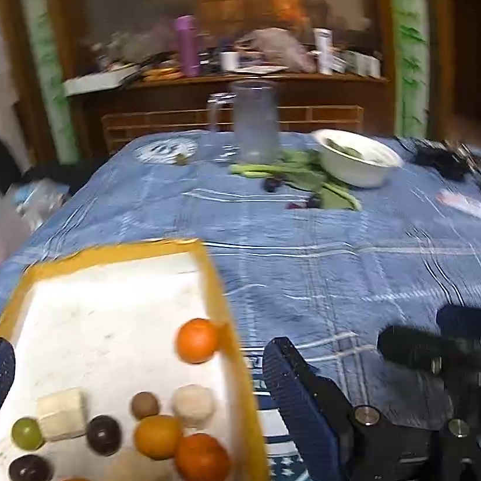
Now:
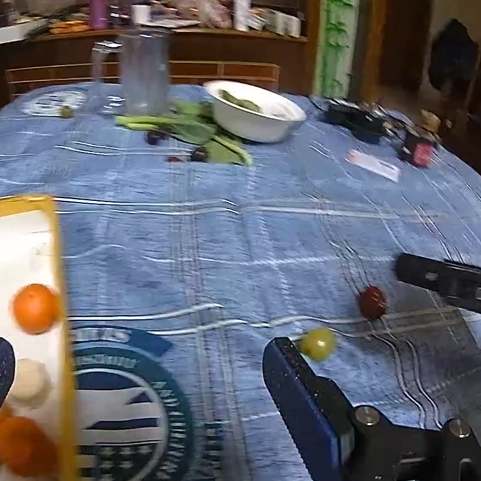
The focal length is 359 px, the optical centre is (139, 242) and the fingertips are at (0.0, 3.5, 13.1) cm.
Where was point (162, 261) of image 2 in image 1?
[299, 298]
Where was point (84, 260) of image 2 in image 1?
[231, 298]
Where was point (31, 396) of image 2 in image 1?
[203, 417]
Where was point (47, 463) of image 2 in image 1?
[222, 474]
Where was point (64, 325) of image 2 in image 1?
[232, 355]
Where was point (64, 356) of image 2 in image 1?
[234, 381]
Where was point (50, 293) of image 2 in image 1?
[213, 327]
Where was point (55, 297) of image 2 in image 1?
[219, 330]
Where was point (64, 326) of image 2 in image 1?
[232, 356]
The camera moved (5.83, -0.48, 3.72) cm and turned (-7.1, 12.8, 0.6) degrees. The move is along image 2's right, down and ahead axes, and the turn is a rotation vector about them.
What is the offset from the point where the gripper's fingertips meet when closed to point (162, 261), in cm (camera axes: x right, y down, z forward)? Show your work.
In image 1: (299, 298)
Lens distortion: too large to triangulate
Depth ≈ 30.3 cm
Right of the camera = (x − centre x) × depth ÷ focal length = (162 − 139) × 30.3 ÷ 359 = 1.9 cm
Down from the camera = (y − centre y) × depth ÷ focal length = (261 − 242) × 30.3 ÷ 359 = 1.6 cm
Offset = (right, down, depth) − fingertips = (1.9, 1.6, 30.3) − (0.0, 3.5, 13.1) = (1.9, -1.9, 17.2) cm
Between the fingers? no
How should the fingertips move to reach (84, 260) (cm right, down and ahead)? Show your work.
In image 1: (231, 298)
Lens distortion: small
Without the rotation = (231, 298) rotated by (7.1, -12.8, -0.6) degrees = (149, 251)
Parallax in x = 149 − 84 = 65 px
Pixels from centre = 149 − 139 = 10 px
Depth = (focal length × move right − pixels from centre × move ahead) ÷ parallax = (359 × 5.83 − 10 × 3.72) ÷ 65 = (2092.97 − 37.2) ÷ 65 = 2055.77 ÷ 65 = 31.6 cm
Right of the camera = (x − centre x) × depth ÷ focal length = (84 − 139) × 31.6 ÷ 359 = -4.8 cm
Down from the camera = (y − centre y) × depth ÷ focal length = (260 − 242) × 31.6 ÷ 359 = 1.6 cm
Offset = (right, down, depth) − fingertips = (-4.8, 1.6, 31.6) − (0.0, 3.5, 13.1) = (-4.8, -1.9, 18.5) cm
Between the fingers? no
